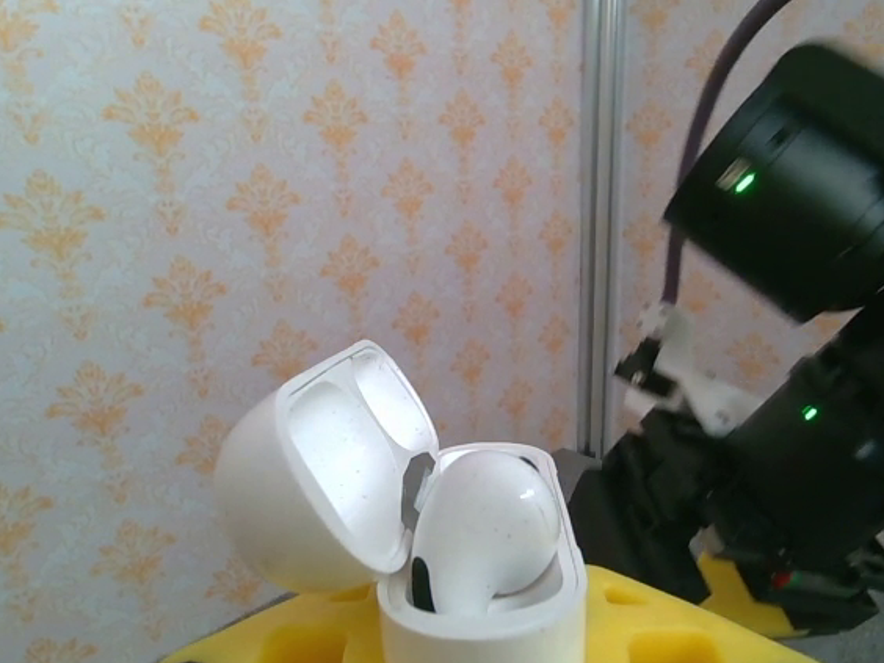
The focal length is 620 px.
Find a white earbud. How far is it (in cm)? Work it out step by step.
Pixel: (486, 527)
Edge pixels: (415, 529), (559, 538)
Apparent span = √((559 − 415)² + (538 − 529)²) = 144 px
Real span ≈ 1.5 cm
Depth = focal length × real span ÷ apparent span = 620 × 1.5 ÷ 144 = 6.5 cm
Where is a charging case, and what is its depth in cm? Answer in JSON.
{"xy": [312, 464], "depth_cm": 5.7}
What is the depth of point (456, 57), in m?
0.577
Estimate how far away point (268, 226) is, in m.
0.485
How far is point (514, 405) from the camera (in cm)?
74.7
